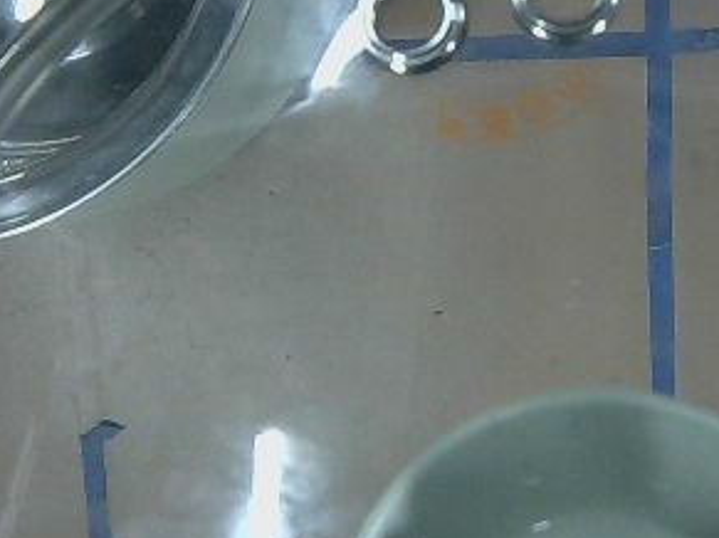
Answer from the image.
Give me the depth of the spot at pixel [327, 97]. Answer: Approx. 465 mm.
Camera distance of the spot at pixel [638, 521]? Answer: Approx. 135 mm.
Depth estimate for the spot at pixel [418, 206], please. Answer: Approx. 471 mm.
